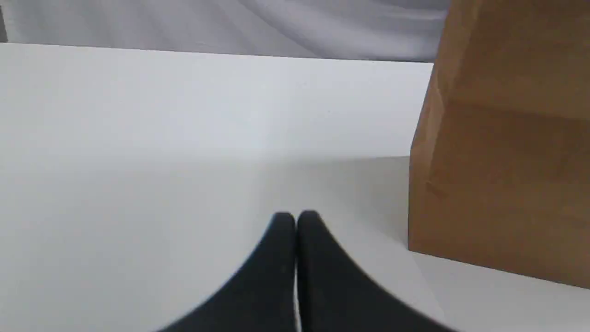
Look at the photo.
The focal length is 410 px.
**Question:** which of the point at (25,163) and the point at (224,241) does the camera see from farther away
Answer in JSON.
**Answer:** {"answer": "point at (25,163)"}

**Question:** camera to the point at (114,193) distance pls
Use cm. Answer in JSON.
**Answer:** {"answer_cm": 38.7}

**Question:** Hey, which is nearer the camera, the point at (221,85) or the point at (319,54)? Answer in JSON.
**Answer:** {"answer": "point at (221,85)"}

